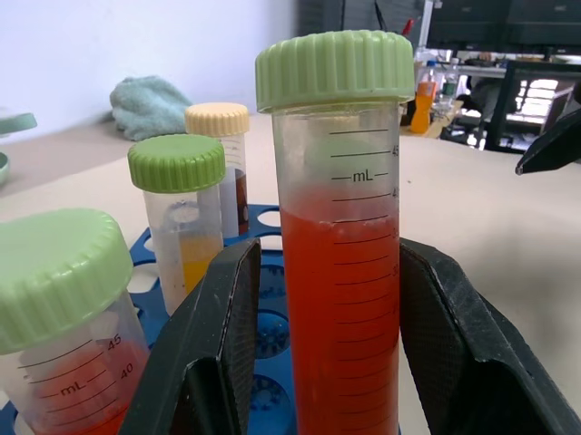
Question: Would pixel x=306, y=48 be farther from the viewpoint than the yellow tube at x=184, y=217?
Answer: no

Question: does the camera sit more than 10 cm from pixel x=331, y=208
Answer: no

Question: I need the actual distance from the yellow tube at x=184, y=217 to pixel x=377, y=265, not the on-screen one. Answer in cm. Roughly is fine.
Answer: They're about 9 cm apart.

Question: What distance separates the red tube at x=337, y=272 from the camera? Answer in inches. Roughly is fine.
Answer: Looks like 3 in.

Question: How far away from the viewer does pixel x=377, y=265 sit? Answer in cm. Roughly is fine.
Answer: It's about 8 cm away.

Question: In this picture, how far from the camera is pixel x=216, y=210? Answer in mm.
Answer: Around 152 mm.

